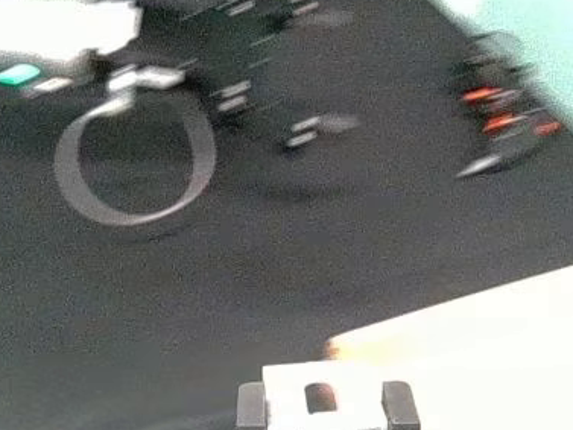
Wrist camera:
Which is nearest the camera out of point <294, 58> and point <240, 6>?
Point <240, 6> is the nearer one.
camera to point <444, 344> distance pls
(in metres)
About 0.345 m.
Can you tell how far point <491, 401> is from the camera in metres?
Somewhere near 0.331 m.
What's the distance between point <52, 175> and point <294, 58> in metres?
0.254 m or so.
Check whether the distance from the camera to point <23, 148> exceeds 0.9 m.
No.
